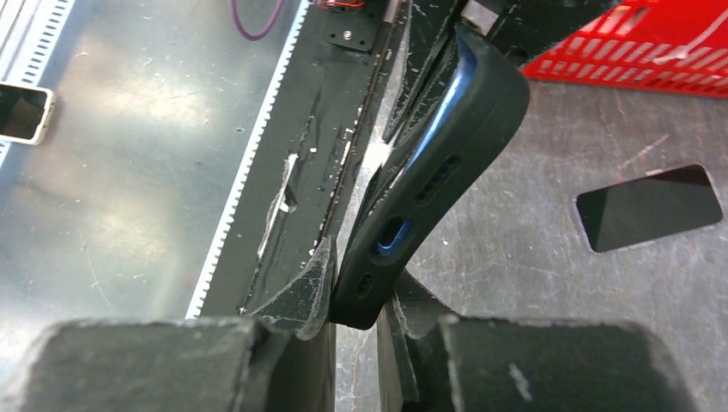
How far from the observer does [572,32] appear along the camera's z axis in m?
0.107

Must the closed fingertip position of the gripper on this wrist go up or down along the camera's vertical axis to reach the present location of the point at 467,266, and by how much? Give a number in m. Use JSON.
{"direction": "down", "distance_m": 0.052}

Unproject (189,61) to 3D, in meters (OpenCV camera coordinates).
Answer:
(-0.239, -0.201, 0.507)

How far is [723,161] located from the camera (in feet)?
1.359

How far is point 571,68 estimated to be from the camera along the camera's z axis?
15.90 inches

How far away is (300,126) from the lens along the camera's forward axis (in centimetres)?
47.4

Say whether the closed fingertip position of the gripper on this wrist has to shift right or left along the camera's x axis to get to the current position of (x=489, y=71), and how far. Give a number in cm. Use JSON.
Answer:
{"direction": "right", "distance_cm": 2.8}

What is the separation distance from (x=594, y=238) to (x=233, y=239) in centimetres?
42.4

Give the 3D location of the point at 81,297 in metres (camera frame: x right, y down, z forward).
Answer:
(-0.362, 0.117, 0.473)

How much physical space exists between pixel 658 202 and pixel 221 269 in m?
0.514

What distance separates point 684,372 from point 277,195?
491mm

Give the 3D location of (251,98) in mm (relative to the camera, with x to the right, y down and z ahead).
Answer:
(-147, -144, 488)

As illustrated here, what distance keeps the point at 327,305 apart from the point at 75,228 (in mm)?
548

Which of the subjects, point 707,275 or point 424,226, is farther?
point 707,275

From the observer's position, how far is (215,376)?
3.2 centimetres

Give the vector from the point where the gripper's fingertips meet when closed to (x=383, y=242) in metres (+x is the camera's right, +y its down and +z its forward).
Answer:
(0.007, -0.009, -0.058)

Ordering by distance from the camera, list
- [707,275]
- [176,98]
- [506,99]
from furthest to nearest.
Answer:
[176,98], [707,275], [506,99]

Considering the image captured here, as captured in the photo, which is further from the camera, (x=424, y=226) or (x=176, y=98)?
(x=176, y=98)

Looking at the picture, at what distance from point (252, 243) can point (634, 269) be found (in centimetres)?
44.3

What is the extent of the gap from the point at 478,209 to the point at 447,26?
0.330m

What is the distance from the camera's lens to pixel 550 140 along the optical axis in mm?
439

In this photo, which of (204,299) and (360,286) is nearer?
(360,286)

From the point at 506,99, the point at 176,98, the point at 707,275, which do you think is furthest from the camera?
the point at 176,98

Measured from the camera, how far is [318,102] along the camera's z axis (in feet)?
1.564

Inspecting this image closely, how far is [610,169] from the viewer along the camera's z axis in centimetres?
42.6

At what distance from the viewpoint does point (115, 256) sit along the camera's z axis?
0.476 metres

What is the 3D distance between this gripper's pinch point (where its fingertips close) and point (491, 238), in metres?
0.320
